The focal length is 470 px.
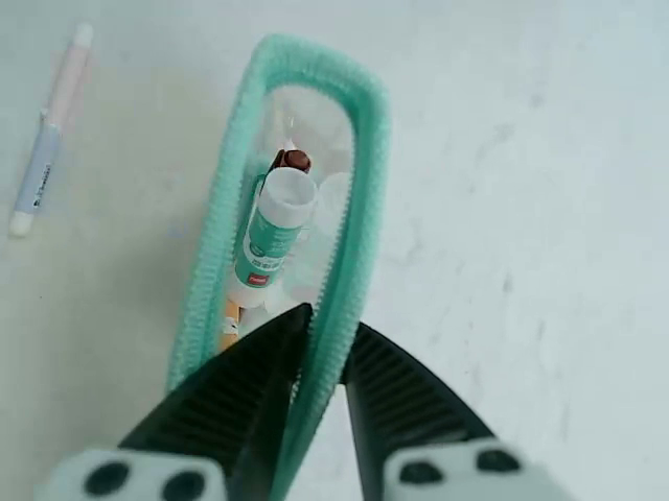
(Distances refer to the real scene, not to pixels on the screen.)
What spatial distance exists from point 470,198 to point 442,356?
10.4cm

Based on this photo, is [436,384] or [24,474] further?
[24,474]

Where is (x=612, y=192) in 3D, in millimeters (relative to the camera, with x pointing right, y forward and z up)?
(188, 316, 34)

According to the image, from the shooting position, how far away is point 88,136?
12.28 inches

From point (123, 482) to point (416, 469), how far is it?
0.04 metres

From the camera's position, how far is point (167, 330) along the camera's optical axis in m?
0.30

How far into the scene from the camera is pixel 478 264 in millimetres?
310

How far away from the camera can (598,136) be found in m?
0.32

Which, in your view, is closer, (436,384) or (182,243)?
(436,384)

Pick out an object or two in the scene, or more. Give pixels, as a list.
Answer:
- white glue stick (274,223)
- teal-edged clear pouch (314,199)

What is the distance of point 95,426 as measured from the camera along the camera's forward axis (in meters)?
0.29

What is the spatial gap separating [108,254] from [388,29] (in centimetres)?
23.8

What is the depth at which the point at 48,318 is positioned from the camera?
298mm

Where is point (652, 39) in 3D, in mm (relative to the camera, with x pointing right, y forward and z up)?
(224, 327, 141)

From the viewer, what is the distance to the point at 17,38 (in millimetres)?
314

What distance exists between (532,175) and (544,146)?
2.2 centimetres

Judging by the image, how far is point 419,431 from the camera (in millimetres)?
87
